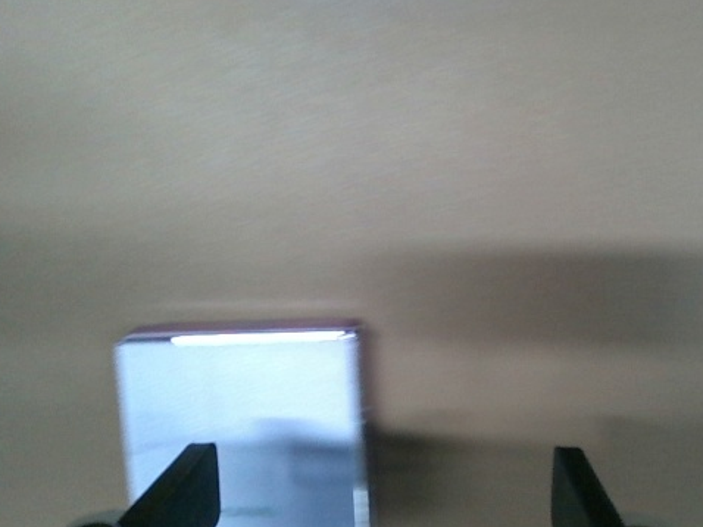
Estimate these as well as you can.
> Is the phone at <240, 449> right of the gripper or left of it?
Left.
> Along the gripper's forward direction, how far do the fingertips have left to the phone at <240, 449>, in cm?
1.2cm.
